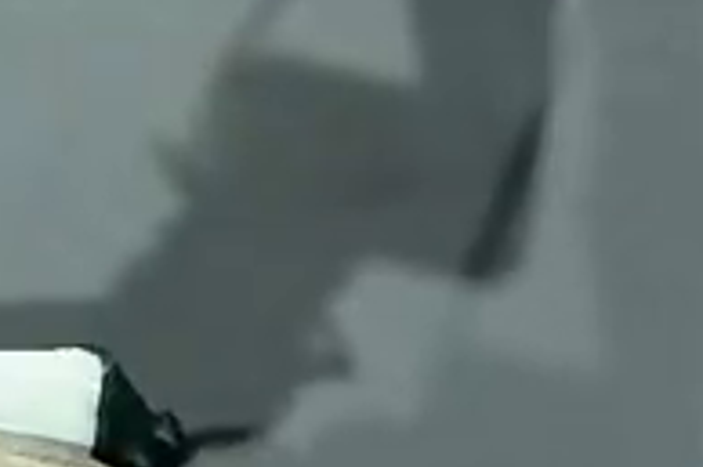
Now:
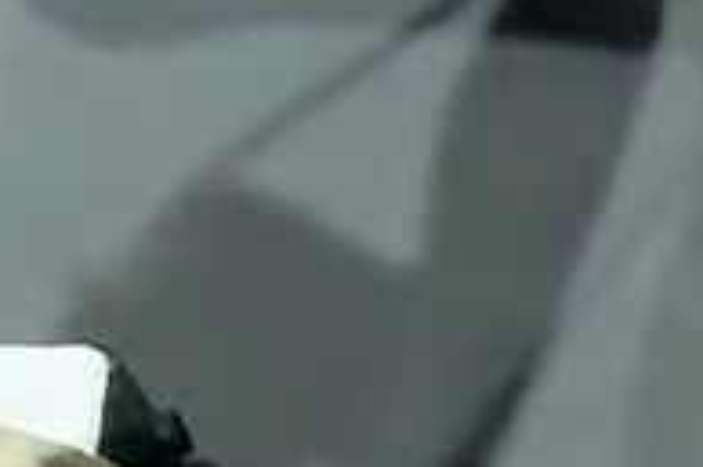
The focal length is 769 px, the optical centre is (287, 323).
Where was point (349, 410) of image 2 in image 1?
[157, 148]
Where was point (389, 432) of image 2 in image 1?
[189, 169]
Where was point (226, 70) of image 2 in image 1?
out of view
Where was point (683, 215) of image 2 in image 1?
[514, 16]
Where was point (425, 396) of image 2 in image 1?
[225, 142]
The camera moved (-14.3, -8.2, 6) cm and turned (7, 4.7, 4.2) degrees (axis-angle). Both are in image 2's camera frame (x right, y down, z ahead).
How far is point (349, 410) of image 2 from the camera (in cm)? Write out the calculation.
Same point in image 1: (157, 148)
Lens distortion: small
Without the rotation = (157, 148) rotated by (-7, -4.7, -4.2) degrees = (85, 255)
Shift in x = 85 - 349 = -264 px
Pixels from centre = 85 - 287 = -202 px
Depth = (focal length * move right - pixels from centre * move ahead) / shift = (769 * (-14.3) - (-202) * 6) / (-264) = (-10996.7 - (-1212)) / (-264) = -9784.7 / (-264) = 37.1 cm
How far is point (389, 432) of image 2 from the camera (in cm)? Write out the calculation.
Same point in image 1: (189, 169)
Lens distortion: small
Without the rotation = (189, 169) rotated by (-7, -4.7, -4.2) degrees = (119, 273)
Shift in x = 119 - 389 = -270 px
Pixels from centre = 119 - 287 = -168 px
Depth = (focal length * move right - pixels from centre * move ahead) / shift = (769 * (-14.3) - (-168) * 6) / (-270) = (-10996.7 - (-1008)) / (-270) = -9988.7 / (-270) = 37.0 cm
